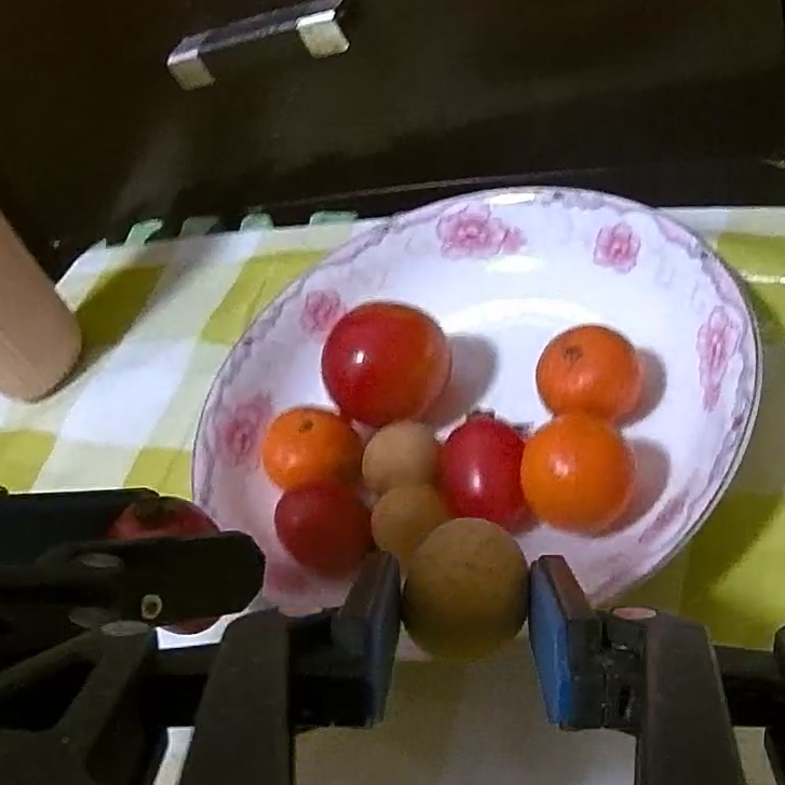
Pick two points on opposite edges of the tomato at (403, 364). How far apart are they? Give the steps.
True span: about 4.2 cm
Opposite edges: (321, 364), (449, 364)
Span in the image = 449 - 321 = 128 px
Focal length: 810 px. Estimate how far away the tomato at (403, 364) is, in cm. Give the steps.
Depth = focal length * true span / span in the image = 810 * 4.2 / 128 = 26.6 cm
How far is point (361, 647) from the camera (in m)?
0.103
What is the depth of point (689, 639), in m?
0.089
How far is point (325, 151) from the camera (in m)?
0.393
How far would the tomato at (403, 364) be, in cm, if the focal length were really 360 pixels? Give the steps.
Depth = focal length * true span / span in the image = 360 * 4.2 / 128 = 11.8 cm
